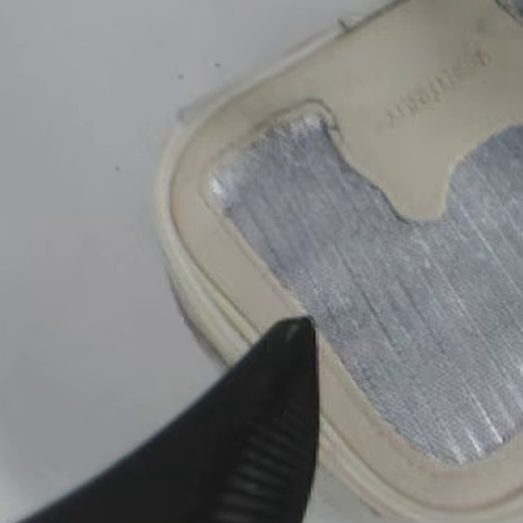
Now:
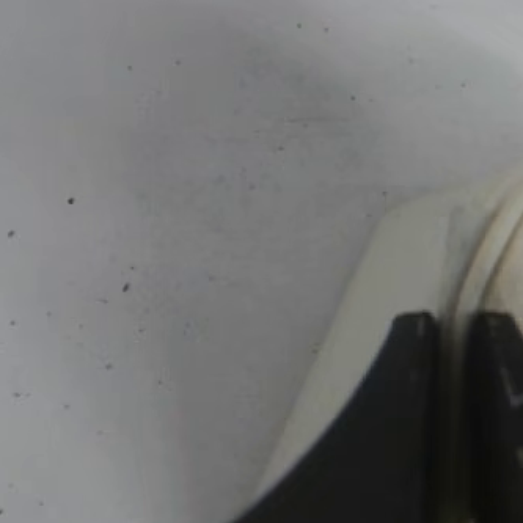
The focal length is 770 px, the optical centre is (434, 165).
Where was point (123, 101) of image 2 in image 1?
[249, 15]
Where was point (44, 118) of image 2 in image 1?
[203, 18]
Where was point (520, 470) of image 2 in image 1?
on the gripper
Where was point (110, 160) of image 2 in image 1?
[233, 45]
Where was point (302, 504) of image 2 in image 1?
on the gripper
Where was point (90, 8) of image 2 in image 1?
out of view
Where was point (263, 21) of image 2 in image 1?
out of view
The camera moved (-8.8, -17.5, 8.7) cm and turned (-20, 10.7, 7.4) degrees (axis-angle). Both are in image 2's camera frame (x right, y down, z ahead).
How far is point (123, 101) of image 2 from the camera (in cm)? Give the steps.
Same point in image 1: (249, 15)
Lens distortion: small
Without the rotation = (249, 15) rotated by (20, -10.7, -7.4) degrees = (4, -279)
Disparity in y = -279 - 101 = -380 px
Pixels from centre = -279 - 165 = -444 px
Depth = (focal length × move down - pixels from centre × move ahead) / disparity = (770 × (-17.5) - (-444) × 8.7) / (-380) = (-13475 - (-3862.8)) / (-380) = -9612.2 / (-380) = 25.3 cm
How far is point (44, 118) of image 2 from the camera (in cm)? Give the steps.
Same point in image 1: (203, 18)
Lens distortion: small
Without the rotation = (203, 18) rotated by (20, -10.7, -7.4) degrees = (-56, -271)
Disparity in y = -271 - 118 = -389 px
Pixels from centre = -271 - 165 = -436 px
Depth = (focal length × move down - pixels from centre × move ahead) / disparity = (770 × (-17.5) - (-436) × 8.7) / (-389) = (-13475 - (-3793.2)) / (-389) = -9681.8 / (-389) = 24.9 cm
